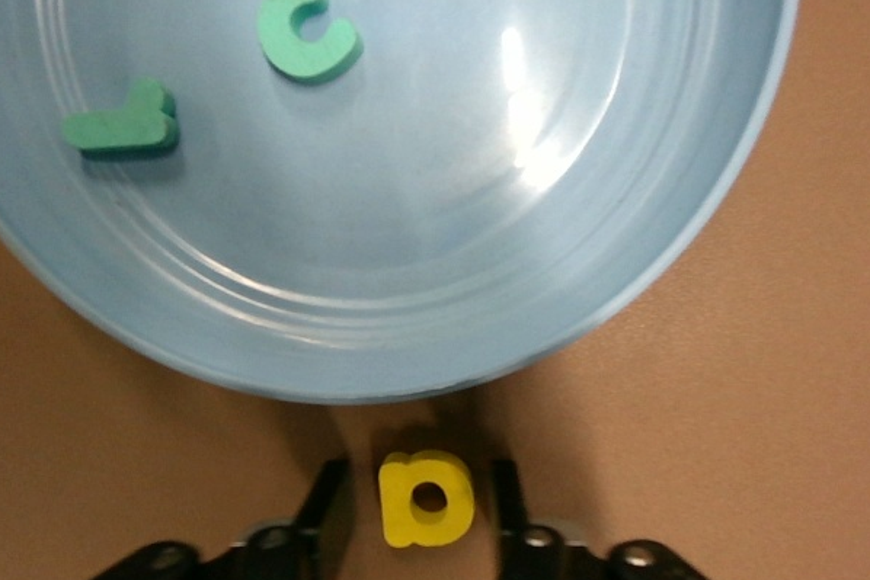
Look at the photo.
> how do i move the hand so it points straight at the blue plate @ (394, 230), left/right and up/down
In mm, please. Use signs: + is right and up.
-5, +76
> Looking at this photo, what's the depth of the blue plate in mm?
146
